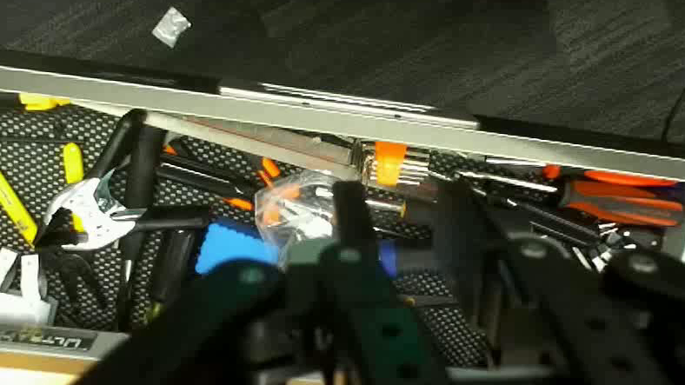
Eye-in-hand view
For this photo, is point (x=675, y=182) or point (x=535, y=89) closer to the camera? Format: JSON
Answer: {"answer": "point (x=675, y=182)"}
distance point (x=535, y=89) and point (x=675, y=182)
Give it in cm. Format: JSON
Answer: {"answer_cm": 84.0}
Tell me how far it is between point (x=562, y=211) and point (x=488, y=180). Give it in cm. Format: JSON
Answer: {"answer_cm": 7.2}
What distance is point (x=534, y=279) from the camera at? Give it in cm. Format: JSON
Answer: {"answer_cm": 11.8}
How far away from the viewer does point (x=109, y=35) sit? Give it in cm. Format: JSON
Answer: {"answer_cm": 125.1}
How much farther into the scene does point (x=233, y=29) lie than point (x=488, y=180)? Give it in cm. Format: JSON
Answer: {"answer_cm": 70.2}
Estimate how far from the lens point (x=562, y=211) is. Give it in cm. Format: JSON
Answer: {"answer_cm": 56.8}
